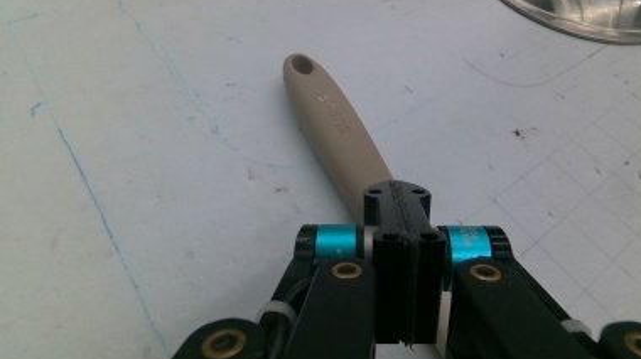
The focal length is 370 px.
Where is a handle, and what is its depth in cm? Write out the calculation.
Location: (346, 150)
Endpoints: (313, 146), (358, 119)
Span in the image = sqrt((358 - 313)^2 + (146 - 119)^2) = 52 px
Actual span: about 2.1 cm
Distance from the camera = focal length * actual span / span in the image = 370 * 2.1 / 52 = 14.9 cm
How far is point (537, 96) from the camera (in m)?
0.190
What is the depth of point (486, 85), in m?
0.192
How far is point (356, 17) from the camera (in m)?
0.214
